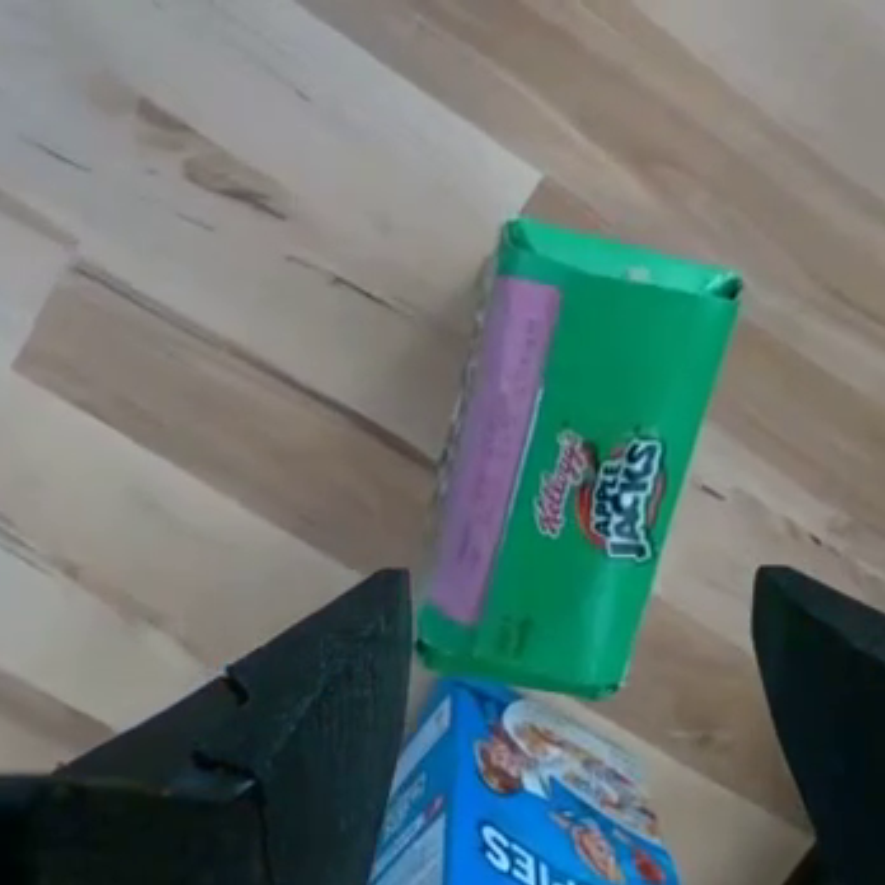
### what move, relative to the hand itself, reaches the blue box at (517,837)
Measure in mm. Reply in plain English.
Shift 10 millimetres left, 100 millimetres down and 58 millimetres forward.

